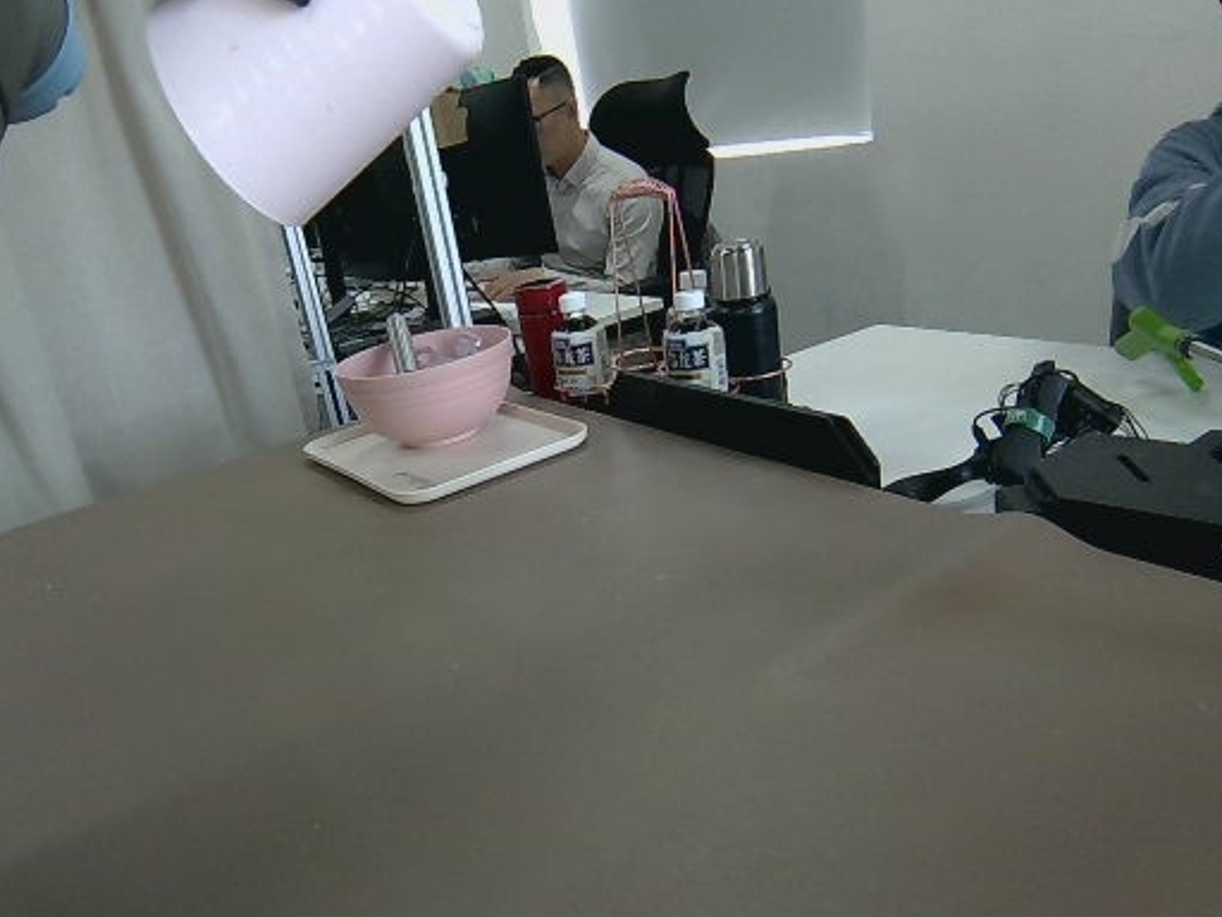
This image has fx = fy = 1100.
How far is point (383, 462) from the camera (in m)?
1.16
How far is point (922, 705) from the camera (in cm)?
58.3
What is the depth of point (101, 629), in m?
0.90
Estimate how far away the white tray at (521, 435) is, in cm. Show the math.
Physical size ≈ 26.4 cm
Edge pixels: (336, 472), (586, 433)
Apparent size = √((586 − 336)² + (472 − 433)²) = 253 px
Distance = focal length × physical size / apparent size = 1100 × 26.4 / 253 = 114.8 cm
